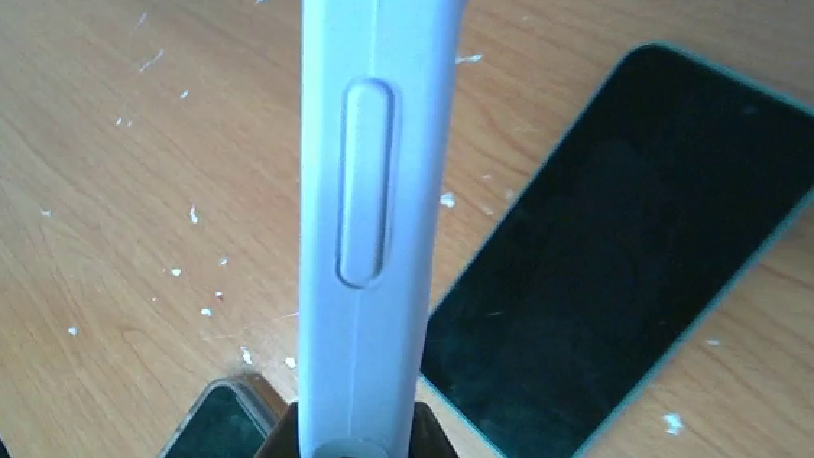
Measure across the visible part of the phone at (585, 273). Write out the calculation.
Real size ≈ 14.5 cm
Edge pixels: (461, 413), (755, 85)
Size in the image = √((755 - 461)² + (413 - 85)²) = 440 px
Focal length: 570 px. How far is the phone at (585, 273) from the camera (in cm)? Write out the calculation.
Depth = focal length · real size / size in the image = 570 · 14.5 / 440 = 18.8 cm
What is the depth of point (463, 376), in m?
0.21
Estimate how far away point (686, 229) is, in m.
0.18
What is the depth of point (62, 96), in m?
0.37
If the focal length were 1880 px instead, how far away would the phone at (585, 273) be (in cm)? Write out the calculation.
Depth = focal length · real size / size in the image = 1880 · 14.5 / 440 = 62.0 cm
